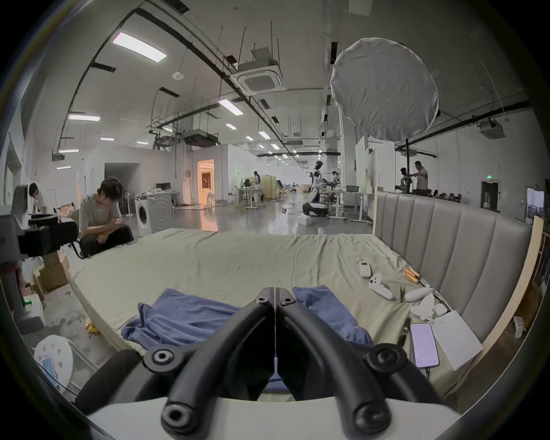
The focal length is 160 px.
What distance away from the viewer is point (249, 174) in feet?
25.093

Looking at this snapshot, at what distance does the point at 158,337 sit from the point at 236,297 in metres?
0.302

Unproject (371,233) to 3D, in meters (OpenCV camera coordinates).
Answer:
(1.777, 0.243, 2.676)

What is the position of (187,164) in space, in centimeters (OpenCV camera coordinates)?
(-435.3, -277.5, 702.8)

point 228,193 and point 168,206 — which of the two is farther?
point 228,193

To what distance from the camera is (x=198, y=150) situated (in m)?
7.133

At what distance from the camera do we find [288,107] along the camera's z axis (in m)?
6.738

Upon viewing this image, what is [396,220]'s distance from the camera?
2.592 feet

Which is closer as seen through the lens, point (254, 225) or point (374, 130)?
point (374, 130)

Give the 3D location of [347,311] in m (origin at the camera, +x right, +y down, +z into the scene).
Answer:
(0.222, 0.281, 0.420)

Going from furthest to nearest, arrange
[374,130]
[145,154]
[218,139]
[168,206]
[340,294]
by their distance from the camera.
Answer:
[218,139], [145,154], [168,206], [374,130], [340,294]

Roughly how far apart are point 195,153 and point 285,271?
333.72 inches

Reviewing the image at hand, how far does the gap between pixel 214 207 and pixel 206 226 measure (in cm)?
310.9

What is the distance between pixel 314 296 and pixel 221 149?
7.702 meters

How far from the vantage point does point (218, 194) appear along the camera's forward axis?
725.0cm

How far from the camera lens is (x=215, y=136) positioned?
22.565 feet

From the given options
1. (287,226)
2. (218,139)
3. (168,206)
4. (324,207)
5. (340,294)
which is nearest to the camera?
(340,294)

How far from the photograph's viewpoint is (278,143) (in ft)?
24.118

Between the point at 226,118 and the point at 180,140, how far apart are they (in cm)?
251.8

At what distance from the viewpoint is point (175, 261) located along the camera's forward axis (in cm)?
75.6

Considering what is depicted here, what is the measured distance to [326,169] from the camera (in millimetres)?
6785

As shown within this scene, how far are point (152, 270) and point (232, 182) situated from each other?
6.928 m

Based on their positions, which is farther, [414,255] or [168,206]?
[168,206]
